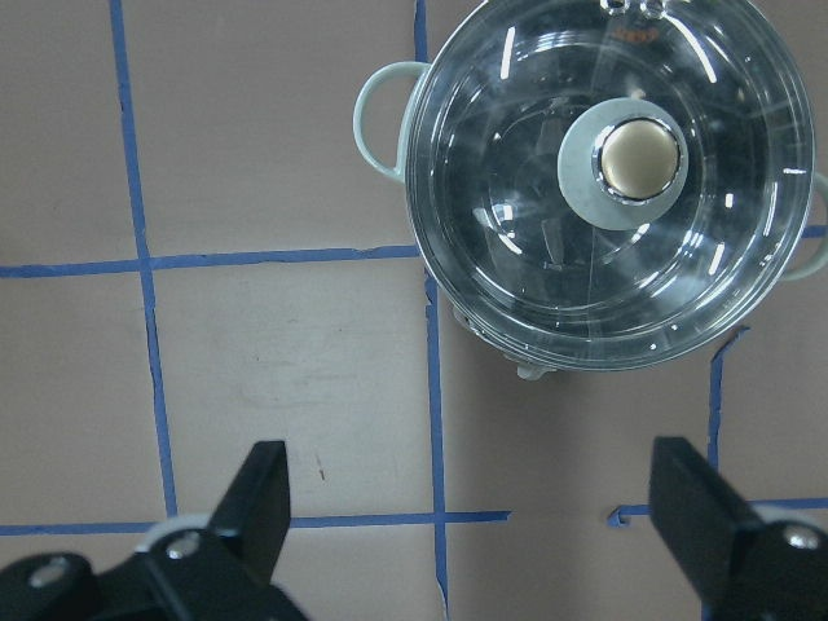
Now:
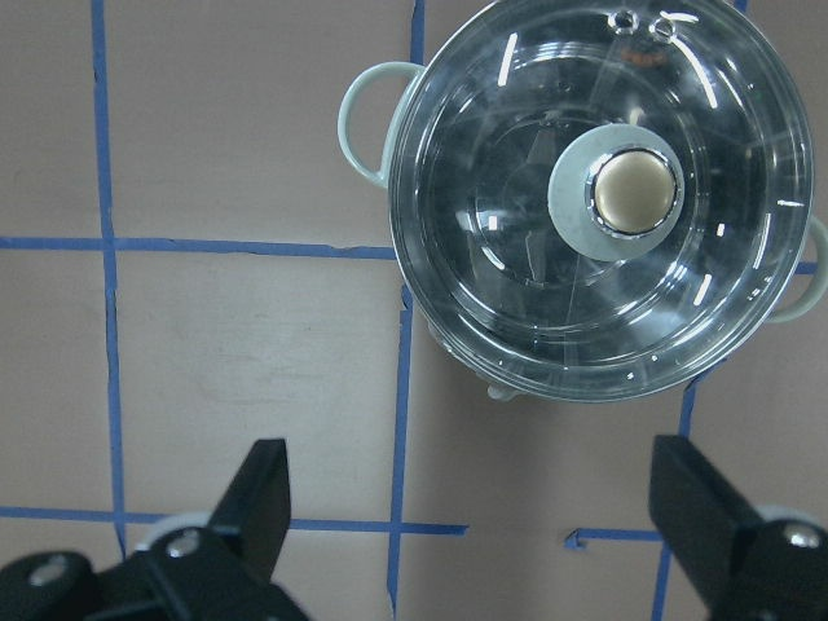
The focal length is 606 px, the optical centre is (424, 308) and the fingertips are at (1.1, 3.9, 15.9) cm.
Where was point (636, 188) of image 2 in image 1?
[640, 155]
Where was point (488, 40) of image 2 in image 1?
[488, 34]
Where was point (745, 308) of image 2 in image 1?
[760, 268]
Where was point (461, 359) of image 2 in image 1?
[487, 340]
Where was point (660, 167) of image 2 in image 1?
[662, 133]
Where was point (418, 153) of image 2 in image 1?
[431, 145]
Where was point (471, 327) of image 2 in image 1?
[494, 308]
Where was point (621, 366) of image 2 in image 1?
[643, 335]
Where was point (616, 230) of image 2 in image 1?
[625, 197]
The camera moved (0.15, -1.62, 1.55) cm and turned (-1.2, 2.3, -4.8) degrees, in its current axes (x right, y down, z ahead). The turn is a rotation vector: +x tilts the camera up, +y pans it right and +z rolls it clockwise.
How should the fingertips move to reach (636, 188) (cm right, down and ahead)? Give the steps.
In image 1: (640, 155)
Lens distortion: small
Without the rotation = (640, 155) rotated by (1.2, -2.3, 4.8) degrees = (626, 161)
Disparity in y = 161 − 188 = -27 px
Pixels from centre = 161 − 308 = -147 px
Depth = (focal length × move down − pixels from centre × move ahead) ÷ disparity = (606 × (-1.62) − (-147) × 1.55) ÷ (-27) = (-981.72 − (-227.85)) ÷ (-27) = -753.87 ÷ (-27) = 27.9 cm
Right of the camera = (x − centre x) × depth ÷ focal length = (636 − 424) × 27.9 ÷ 606 = 9.8 cm
Down from the camera = (y − centre y) × depth ÷ focal length = (188 − 308) × 27.9 ÷ 606 = -5.5 cm
Offset = (right, down, depth) − fingertips = (9.8, -5.5, 27.9) − (1.1, 3.9, 15.9) = (8.7, -9.4, 12.0) cm
Between the fingers? no
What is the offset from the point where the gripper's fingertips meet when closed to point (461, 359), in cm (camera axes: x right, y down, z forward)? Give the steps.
In image 1: (487, 340)
Lens distortion: small
Without the rotation = (487, 340) rotated by (1.2, -2.3, 4.8) degrees = (460, 331)
Disparity in y = 331 − 359 = -28 px
Pixels from centre = 331 − 308 = 23 px
Depth = (focal length × move down − pixels from centre × move ahead) ÷ disparity = (606 × (-1.62) − 23 × 1.55) ÷ (-28) = (-981.72 − 35.65) ÷ (-28) = -1017.37 ÷ (-28) = 36.3 cm
Right of the camera = (x − centre x) × depth ÷ focal length = (461 − 424) × 36.3 ÷ 606 = 2.2 cm
Down from the camera = (y − centre y) × depth ÷ focal length = (359 − 308) × 36.3 ÷ 606 = 3.1 cm
Offset = (right, down, depth) − fingertips = (2.2, 3.1, 36.3) − (1.1, 3.9, 15.9) = (1.1, -0.8, 20.4) cm
Between the fingers? no
